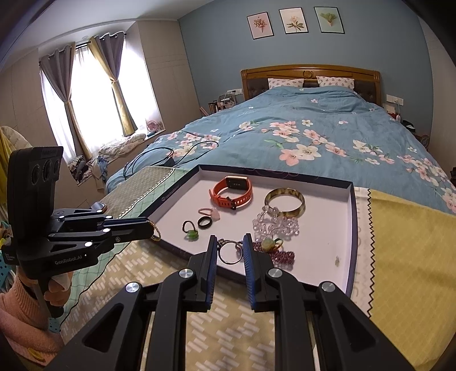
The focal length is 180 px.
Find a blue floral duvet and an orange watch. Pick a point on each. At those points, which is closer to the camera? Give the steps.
Blue floral duvet: at (327, 131), depth: about 69.5 cm
Orange watch: at (241, 183), depth: about 29.9 cm
Comparison: 29.9 < 69.5
Closer: orange watch
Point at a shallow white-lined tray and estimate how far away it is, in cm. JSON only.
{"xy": [325, 245], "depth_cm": 18.6}
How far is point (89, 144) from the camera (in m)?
1.721
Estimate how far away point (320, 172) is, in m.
0.425
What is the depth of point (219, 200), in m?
0.275
